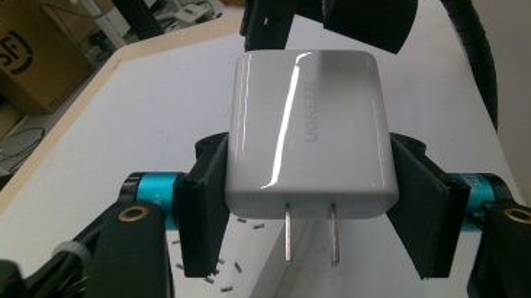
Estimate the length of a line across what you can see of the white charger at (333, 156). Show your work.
Actual size ≈ 4.0 cm
Edge pixels: (228, 156), (392, 156)
Size in pixels = 392 − 228 = 164 px
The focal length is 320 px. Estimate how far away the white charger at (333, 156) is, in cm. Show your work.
Distance from the camera = focal length × actual size / size in pixels = 320 × 4.0 / 164 = 7.8 cm
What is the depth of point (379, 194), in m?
0.073
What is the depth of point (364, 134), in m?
0.078
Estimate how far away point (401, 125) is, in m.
0.258
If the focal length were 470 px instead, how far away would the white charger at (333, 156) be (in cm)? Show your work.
Distance from the camera = focal length × actual size / size in pixels = 470 × 4.0 / 164 = 11.5 cm
